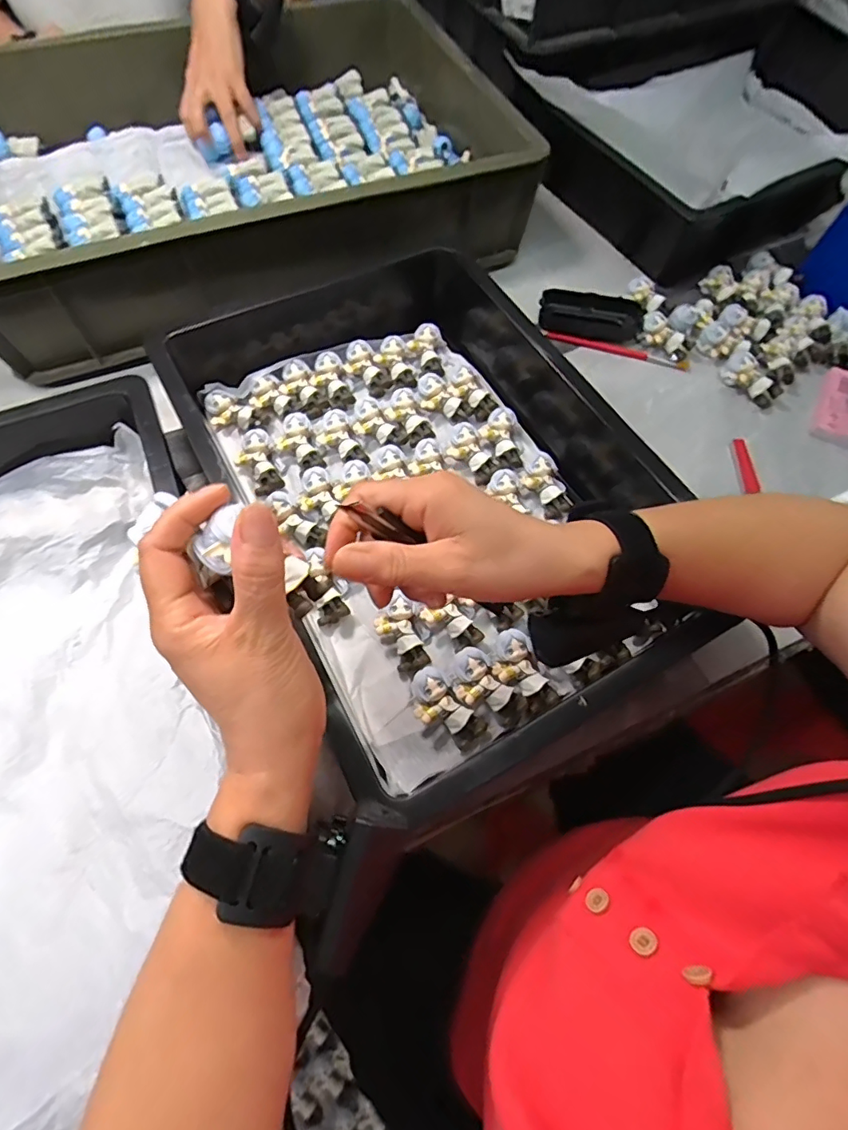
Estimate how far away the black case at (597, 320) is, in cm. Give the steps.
Edge pixels: (539, 309), (643, 324)
Actual span ~ 11.5 cm
Span in the image = sqrt((643 - 539)**2 + (324 - 309)**2) = 105 px
Focal length ~ 510 px
Depth = focal length * actual span / span in the image = 510 * 11.5 / 105 = 55.9 cm
